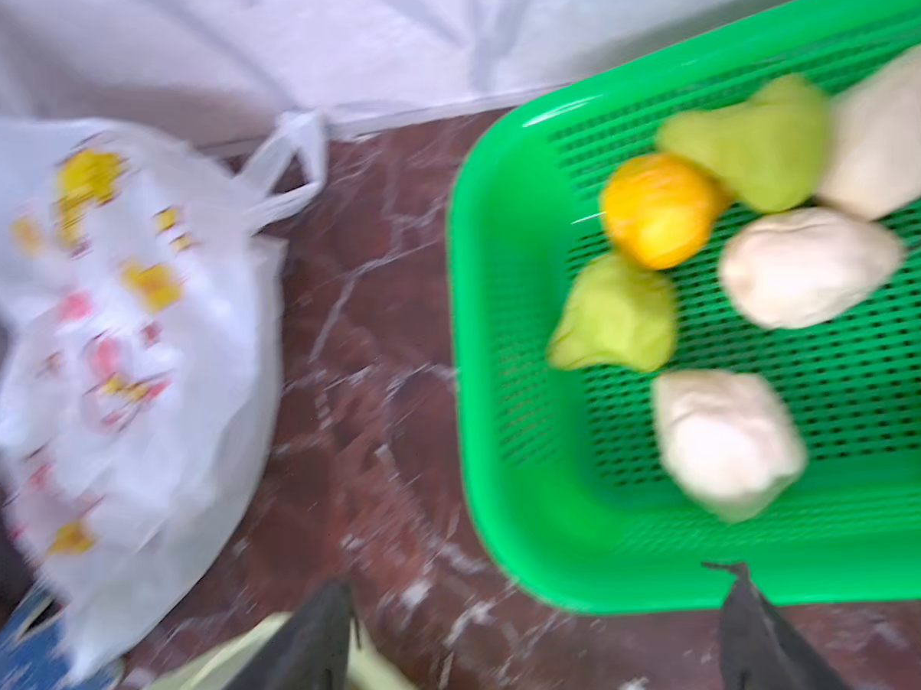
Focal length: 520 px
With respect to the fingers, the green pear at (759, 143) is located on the right.
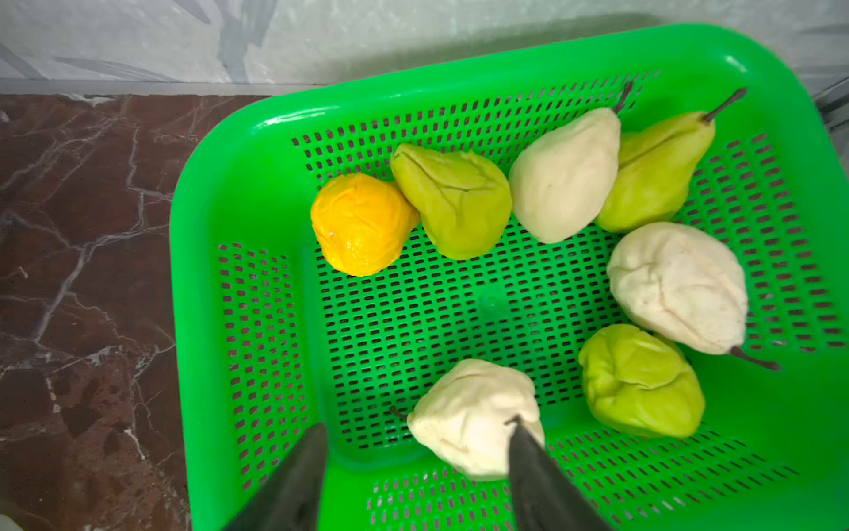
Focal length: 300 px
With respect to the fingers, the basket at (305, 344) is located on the left.
